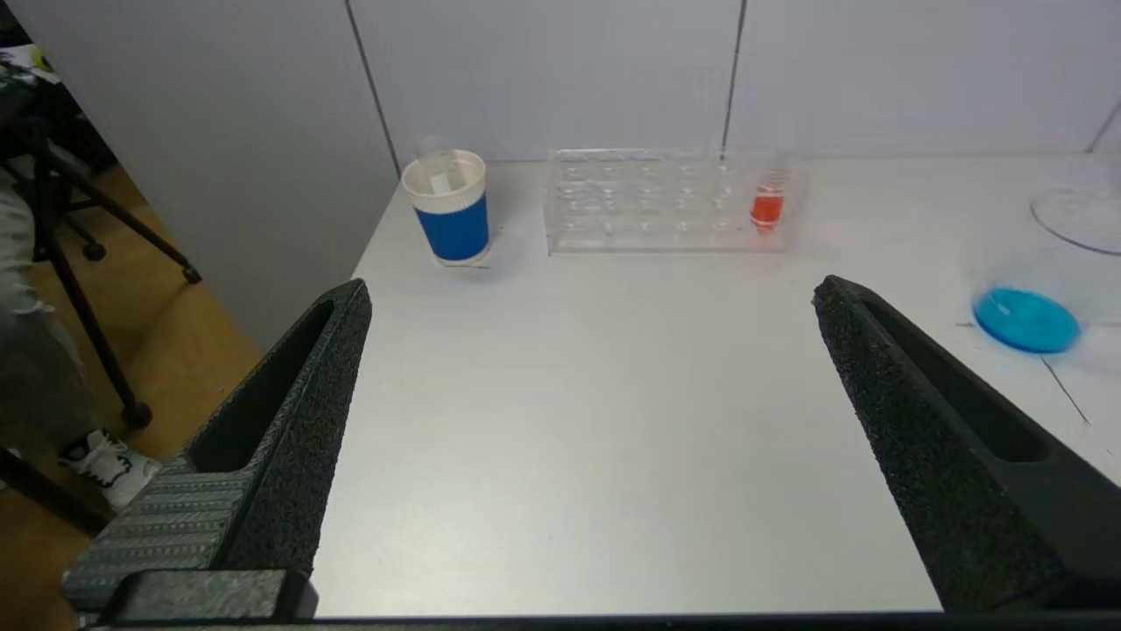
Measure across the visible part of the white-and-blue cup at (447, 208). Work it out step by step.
Physical size ≈ 6.6 cm
Opposite edges: (415, 210), (486, 206)
Size in pixels = sqrt((486 - 415)^2 + (210 - 206)^2) = 71 px
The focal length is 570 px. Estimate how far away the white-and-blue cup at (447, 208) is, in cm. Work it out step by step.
Distance = focal length * physical size / size in pixels = 570 * 6.6 / 71 = 53.0 cm
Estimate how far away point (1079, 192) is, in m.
0.579
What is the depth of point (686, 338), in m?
0.482
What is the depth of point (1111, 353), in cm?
43.4
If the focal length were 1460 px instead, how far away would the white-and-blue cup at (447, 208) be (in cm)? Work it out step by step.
Distance = focal length * physical size / size in pixels = 1460 * 6.6 / 71 = 135.7 cm
